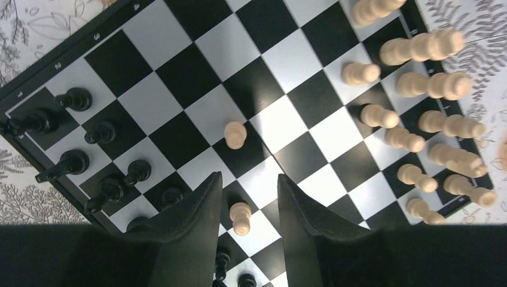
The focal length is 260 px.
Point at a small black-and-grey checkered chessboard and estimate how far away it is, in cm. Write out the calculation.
Location: (280, 122)
Endpoints: (18, 143), (461, 143)
Size in pixels = 461 - 18 = 443 px
Physical size: about 33.0 cm
Distance from the camera = focal length * physical size / size in pixels = 260 * 33.0 / 443 = 19.4 cm
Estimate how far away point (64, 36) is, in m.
0.17
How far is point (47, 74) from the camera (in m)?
0.16
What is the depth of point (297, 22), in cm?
17.1
